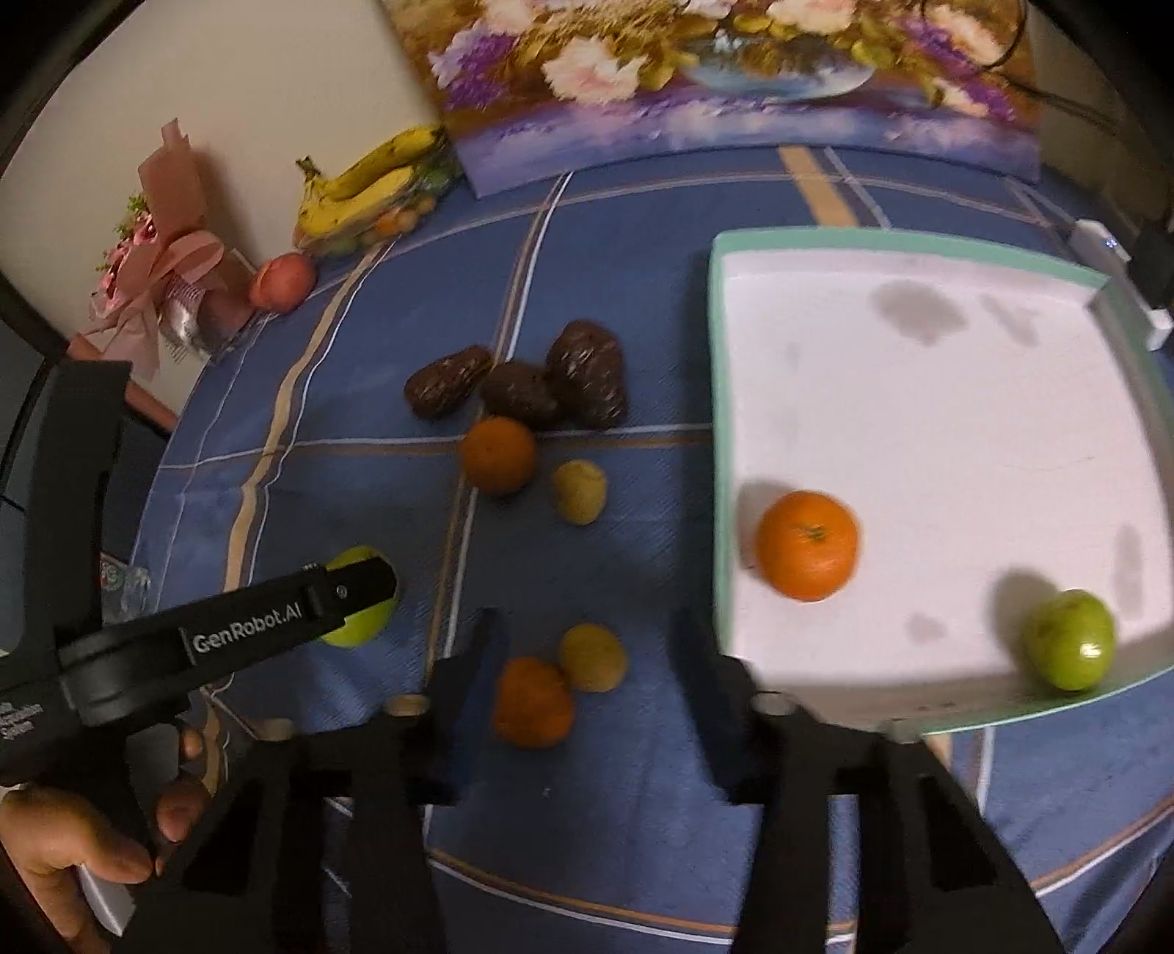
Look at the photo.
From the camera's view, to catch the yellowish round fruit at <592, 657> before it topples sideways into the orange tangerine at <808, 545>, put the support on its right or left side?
Right.
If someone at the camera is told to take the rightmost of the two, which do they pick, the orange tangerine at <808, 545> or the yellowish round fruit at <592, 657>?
The orange tangerine.
